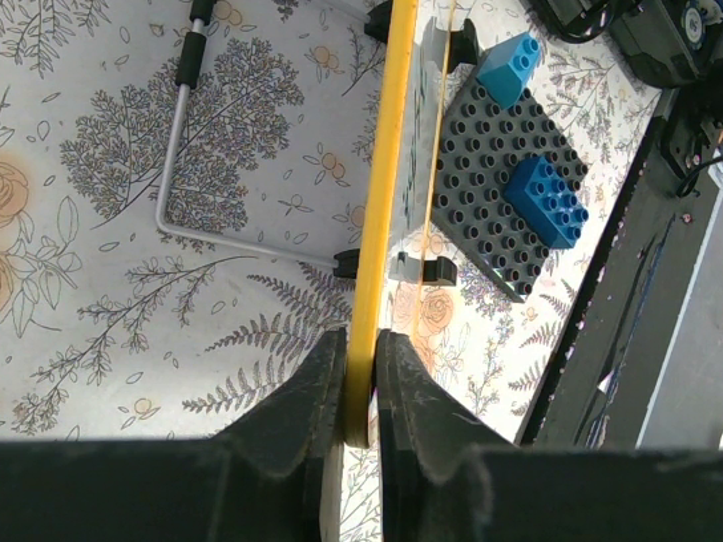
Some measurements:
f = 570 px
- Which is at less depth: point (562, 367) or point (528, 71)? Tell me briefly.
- The closer one is point (528, 71).
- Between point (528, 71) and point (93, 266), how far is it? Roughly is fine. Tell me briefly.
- Somewhere around 28 centimeters.
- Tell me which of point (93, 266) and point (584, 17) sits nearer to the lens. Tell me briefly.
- Point (93, 266), I think.
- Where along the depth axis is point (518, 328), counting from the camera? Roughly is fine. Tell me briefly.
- It's roughly 41 centimeters from the lens.
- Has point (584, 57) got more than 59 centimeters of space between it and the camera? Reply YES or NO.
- NO
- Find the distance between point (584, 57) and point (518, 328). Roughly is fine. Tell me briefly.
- Around 23 centimeters.
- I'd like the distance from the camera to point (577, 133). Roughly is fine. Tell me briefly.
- It's roughly 45 centimeters from the lens.
